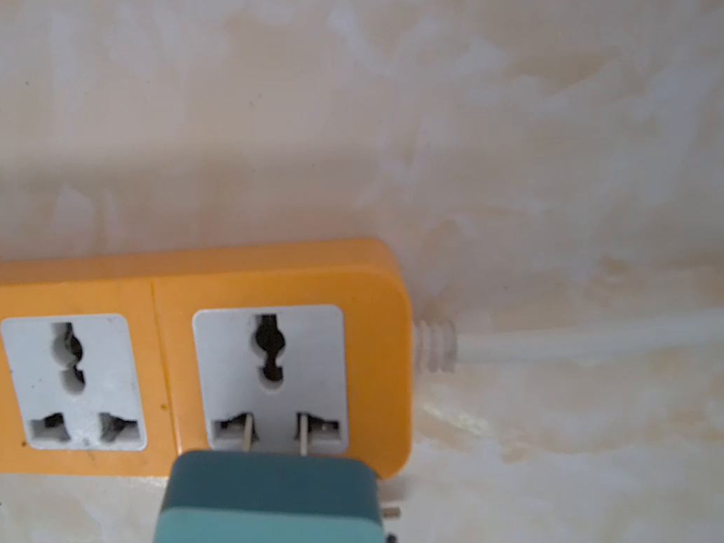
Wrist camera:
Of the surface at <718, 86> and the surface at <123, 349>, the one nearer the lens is the surface at <123, 349>.
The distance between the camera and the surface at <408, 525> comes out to 144 mm.
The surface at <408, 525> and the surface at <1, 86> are 166 mm apart.
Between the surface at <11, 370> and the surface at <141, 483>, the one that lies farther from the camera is the surface at <141, 483>.
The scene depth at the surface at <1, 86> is 115 mm.
